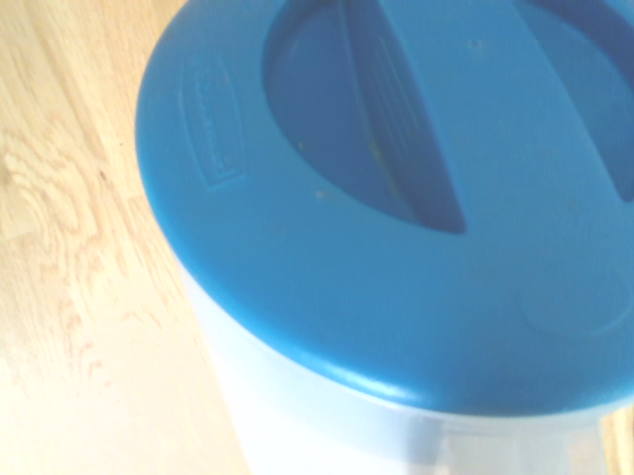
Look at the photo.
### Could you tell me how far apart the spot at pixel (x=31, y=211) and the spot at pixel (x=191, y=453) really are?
19.7 centimeters.

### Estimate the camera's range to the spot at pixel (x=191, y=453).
42.1 centimeters.

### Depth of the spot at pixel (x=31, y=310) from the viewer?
37.1 centimeters.

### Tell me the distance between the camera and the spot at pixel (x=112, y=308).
37.6 centimeters.

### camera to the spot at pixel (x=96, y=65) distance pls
32.6 centimeters.

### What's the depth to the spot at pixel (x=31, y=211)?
35.0 centimeters.

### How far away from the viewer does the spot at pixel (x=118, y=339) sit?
38.4 centimeters.

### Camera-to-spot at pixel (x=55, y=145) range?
33.8 centimeters.

